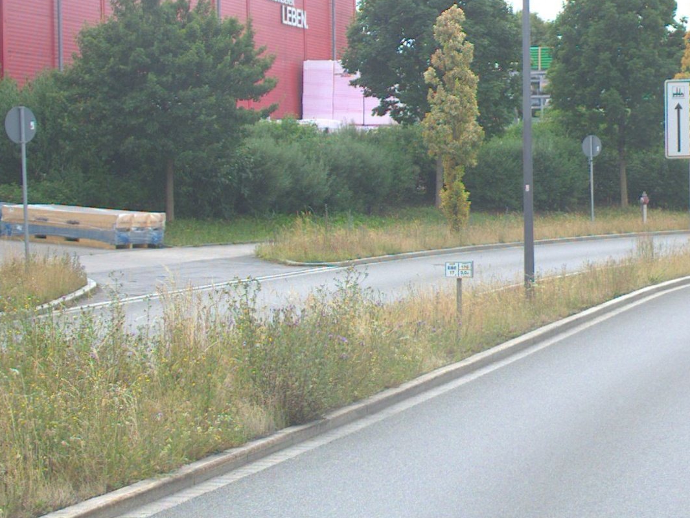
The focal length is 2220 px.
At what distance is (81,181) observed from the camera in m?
55.0

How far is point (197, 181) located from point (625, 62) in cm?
2290

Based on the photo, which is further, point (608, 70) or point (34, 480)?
point (608, 70)

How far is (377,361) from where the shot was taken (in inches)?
730

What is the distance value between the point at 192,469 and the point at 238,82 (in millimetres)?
41773

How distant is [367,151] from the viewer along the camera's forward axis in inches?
2523

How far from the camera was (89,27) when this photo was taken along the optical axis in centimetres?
6656

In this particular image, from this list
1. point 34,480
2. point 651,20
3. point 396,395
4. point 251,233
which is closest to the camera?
point 34,480

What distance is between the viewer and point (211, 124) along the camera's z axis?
181 ft

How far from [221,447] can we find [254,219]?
45404 mm

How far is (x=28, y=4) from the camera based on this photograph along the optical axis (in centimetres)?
6251

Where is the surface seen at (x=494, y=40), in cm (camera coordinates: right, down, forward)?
(446, -647, 6623)

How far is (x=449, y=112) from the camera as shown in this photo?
221 ft

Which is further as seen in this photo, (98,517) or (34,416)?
(34,416)

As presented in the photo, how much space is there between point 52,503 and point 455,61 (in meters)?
54.6

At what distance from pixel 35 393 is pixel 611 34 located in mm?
64452

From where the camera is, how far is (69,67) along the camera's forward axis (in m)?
56.7

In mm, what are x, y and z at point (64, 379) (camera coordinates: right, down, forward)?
(-1752, 749, 13967)

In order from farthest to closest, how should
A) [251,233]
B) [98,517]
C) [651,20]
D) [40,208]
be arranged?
[651,20]
[251,233]
[40,208]
[98,517]

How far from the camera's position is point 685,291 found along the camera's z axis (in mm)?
36617

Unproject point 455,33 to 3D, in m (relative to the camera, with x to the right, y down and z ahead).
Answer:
(3.26, -6.64, 65.76)

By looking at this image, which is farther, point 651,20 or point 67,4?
point 651,20

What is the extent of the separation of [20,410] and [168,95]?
41273mm
